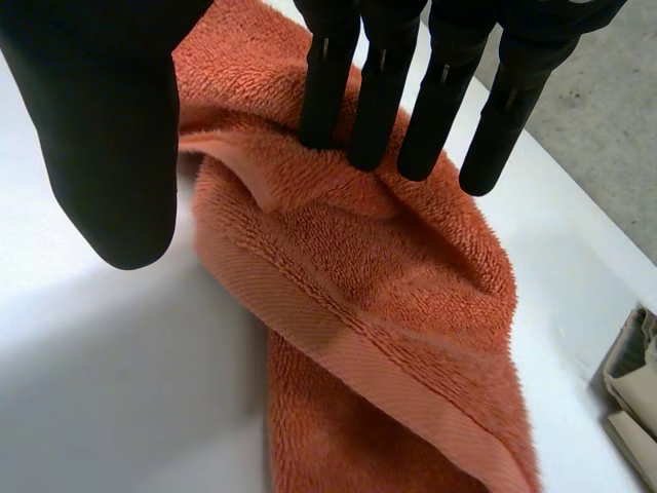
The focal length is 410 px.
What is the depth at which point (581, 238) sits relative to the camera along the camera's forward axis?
0.453 metres

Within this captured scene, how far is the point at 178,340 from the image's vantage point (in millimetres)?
166

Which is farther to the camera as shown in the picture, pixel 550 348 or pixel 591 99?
pixel 591 99

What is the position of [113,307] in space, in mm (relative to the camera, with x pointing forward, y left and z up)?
(161, 85, -26)

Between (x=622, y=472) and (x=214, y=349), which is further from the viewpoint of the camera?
(x=622, y=472)

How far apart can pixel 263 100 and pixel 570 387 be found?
26.6 cm

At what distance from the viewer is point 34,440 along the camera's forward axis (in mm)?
126

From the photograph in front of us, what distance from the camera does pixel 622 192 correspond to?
1.859ft

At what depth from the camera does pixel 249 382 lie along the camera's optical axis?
0.553 feet

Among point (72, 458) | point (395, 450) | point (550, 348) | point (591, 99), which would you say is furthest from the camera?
point (591, 99)

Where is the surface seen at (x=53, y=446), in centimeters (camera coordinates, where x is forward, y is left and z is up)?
(12.8, 8.6, -6.5)

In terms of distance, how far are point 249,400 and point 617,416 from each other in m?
0.234

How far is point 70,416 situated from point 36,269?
5.9 cm

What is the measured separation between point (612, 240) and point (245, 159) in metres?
0.537

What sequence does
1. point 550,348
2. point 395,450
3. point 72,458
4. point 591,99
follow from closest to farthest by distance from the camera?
1. point 72,458
2. point 395,450
3. point 550,348
4. point 591,99

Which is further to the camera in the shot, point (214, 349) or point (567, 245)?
point (567, 245)

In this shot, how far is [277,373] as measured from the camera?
16.4cm

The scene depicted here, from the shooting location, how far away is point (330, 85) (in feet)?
0.433

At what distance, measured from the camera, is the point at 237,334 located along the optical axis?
0.179 meters

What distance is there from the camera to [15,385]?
0.434 ft

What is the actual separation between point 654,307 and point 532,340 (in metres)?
0.265

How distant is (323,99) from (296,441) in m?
0.126

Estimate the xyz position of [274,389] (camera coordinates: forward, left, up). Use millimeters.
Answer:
(162, 20, -59)
